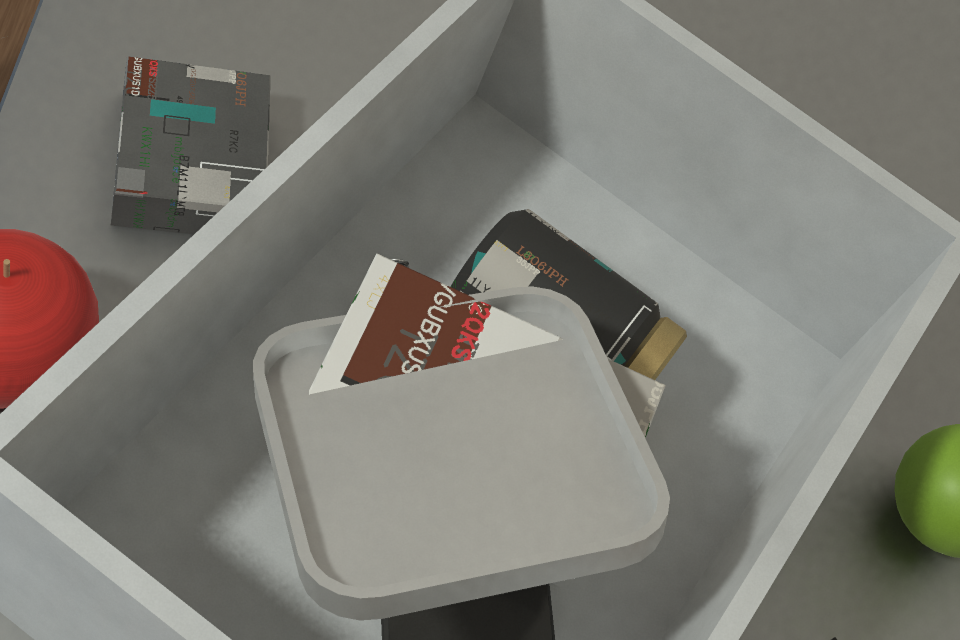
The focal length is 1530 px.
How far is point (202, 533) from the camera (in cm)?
66.1
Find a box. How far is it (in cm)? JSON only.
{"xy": [187, 143], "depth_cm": 73.1}
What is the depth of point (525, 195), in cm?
80.2
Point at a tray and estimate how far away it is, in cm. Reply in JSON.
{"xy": [458, 467], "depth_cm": 58.4}
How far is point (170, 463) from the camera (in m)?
0.673
